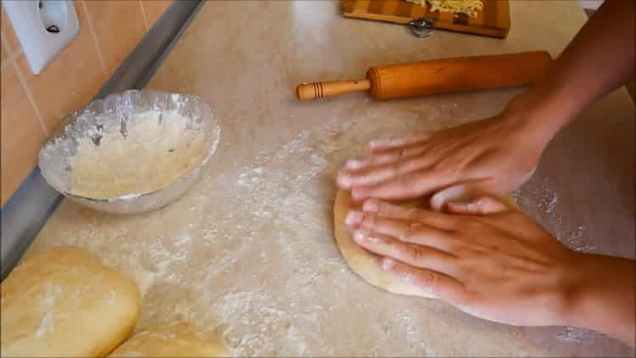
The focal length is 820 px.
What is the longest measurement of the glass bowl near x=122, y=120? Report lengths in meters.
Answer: 0.179m
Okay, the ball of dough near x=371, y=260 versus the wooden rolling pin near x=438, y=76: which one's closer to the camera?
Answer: the ball of dough
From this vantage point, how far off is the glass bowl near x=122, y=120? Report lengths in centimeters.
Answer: 83.0cm
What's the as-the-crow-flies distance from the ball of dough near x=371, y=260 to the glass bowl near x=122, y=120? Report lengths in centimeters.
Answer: 29.4cm
